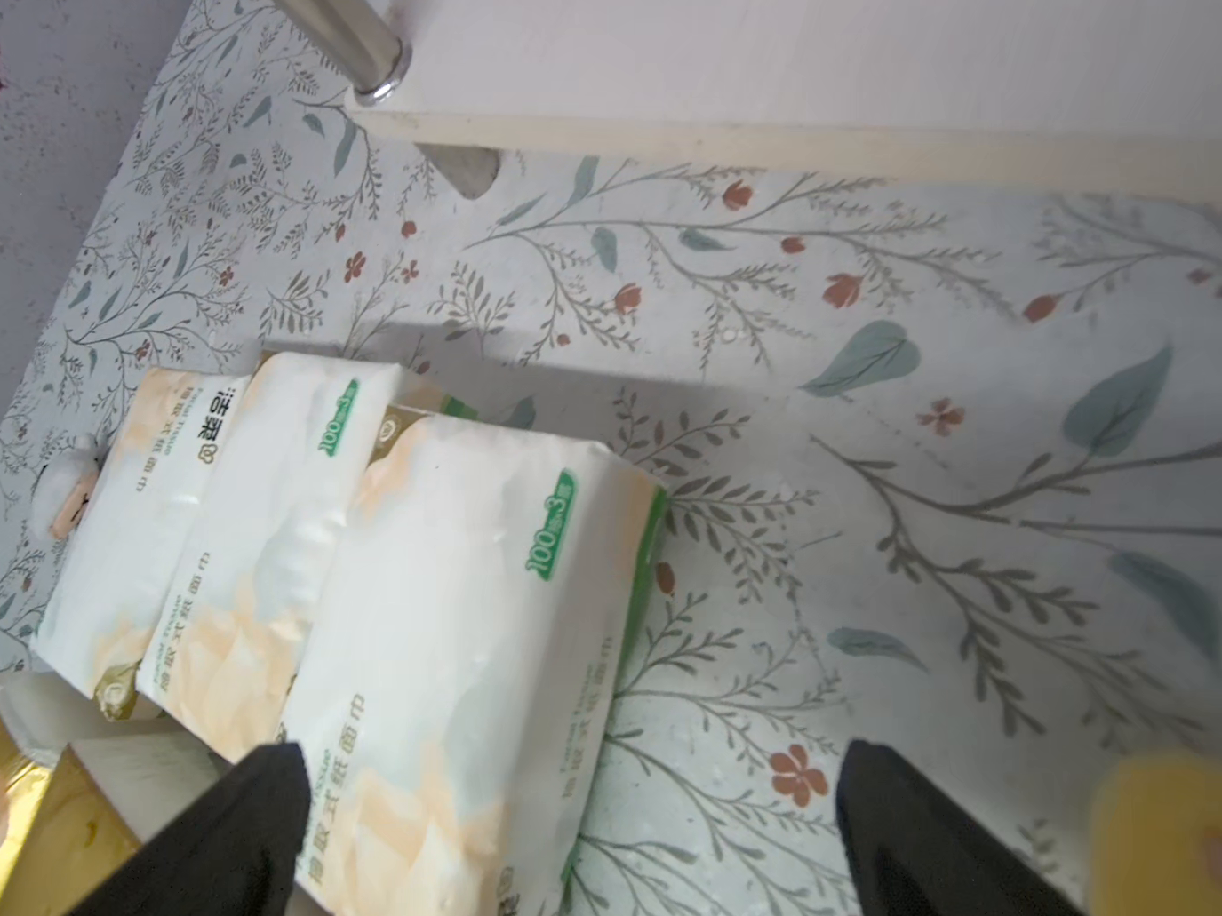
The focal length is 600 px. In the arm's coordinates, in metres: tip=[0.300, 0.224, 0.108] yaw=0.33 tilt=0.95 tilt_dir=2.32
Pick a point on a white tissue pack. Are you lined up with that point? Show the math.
White tissue pack: at (481, 607)
Spot straight below the gripper: (738, 747)
Offset right in the image ≈ -0.051 m
Offset up in the image ≈ 0.033 m
Image right, in the arm's axes = (cos(yaw), sin(yaw)) = (cos(0.33), sin(0.33)) = (0.946, 0.324)
Image up, in the arm's axes = (-sin(yaw), cos(yaw)) = (-0.324, 0.946)
Move = offset right * image right + offset up * image up = -0.051 * (0.946, 0.324) + 0.033 * (-0.324, 0.946) = (-0.059, 0.015) m
New position = tip + move = (0.300, 0.224) + (-0.059, 0.015) = (0.241, 0.239) m
Length of the move = sqrt((-0.059)^2 + 0.015^2) = 0.061 m
Lined up (within 0.02 m)? 0.061 >= 0.02, so no
